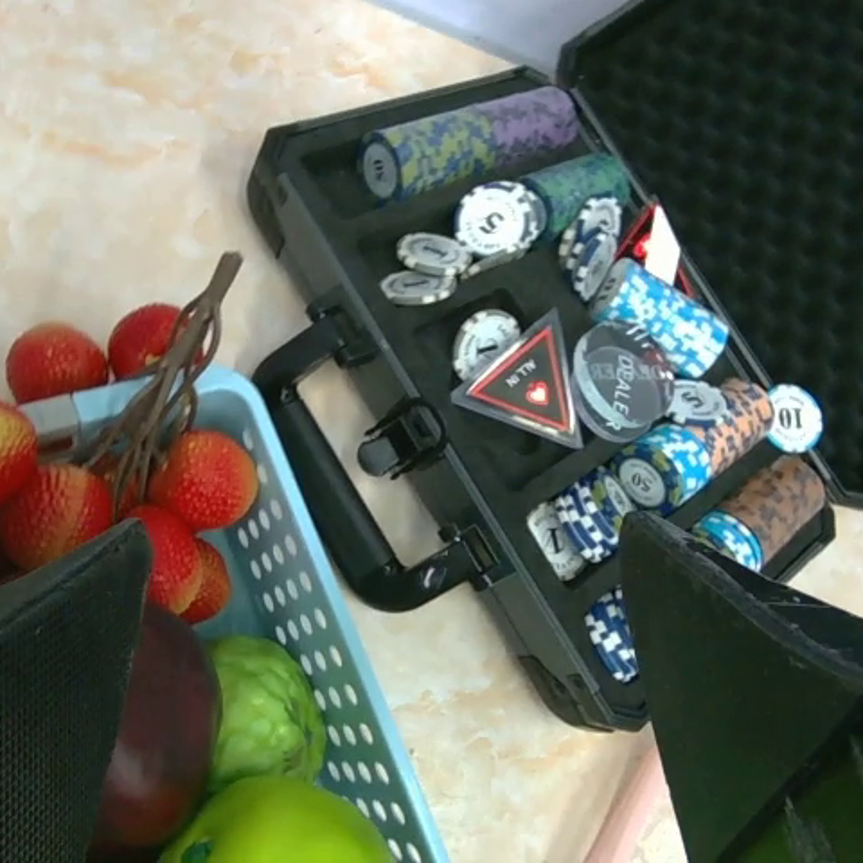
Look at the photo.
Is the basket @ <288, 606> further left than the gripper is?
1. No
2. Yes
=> 2. Yes
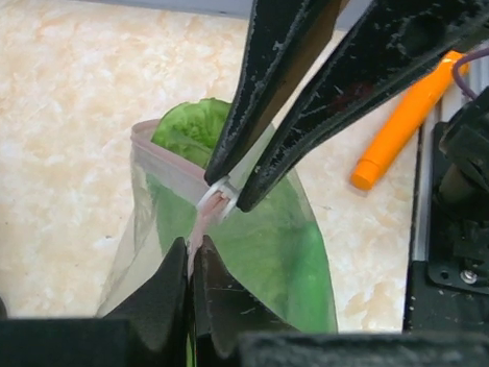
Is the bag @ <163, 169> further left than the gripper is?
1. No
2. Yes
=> 2. Yes
